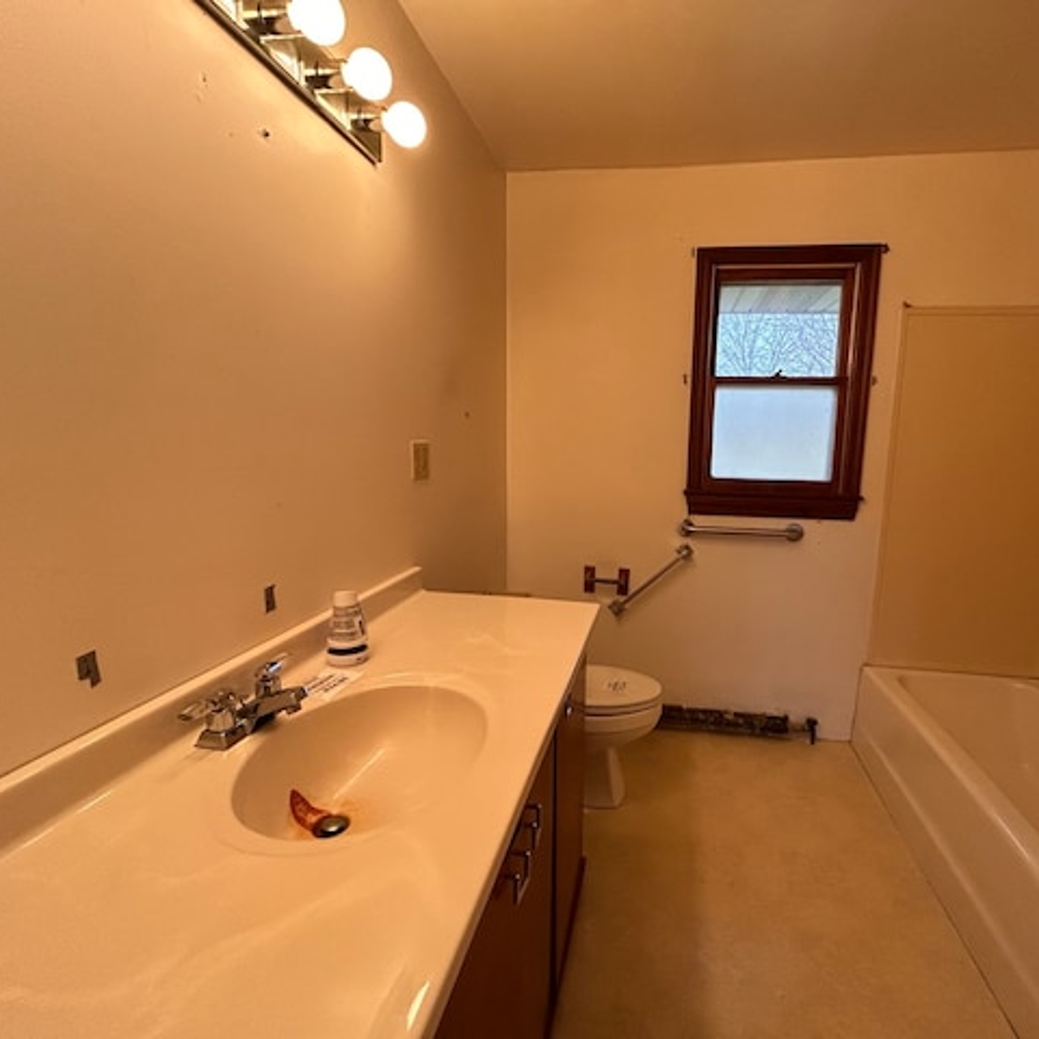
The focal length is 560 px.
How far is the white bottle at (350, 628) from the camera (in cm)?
110.9
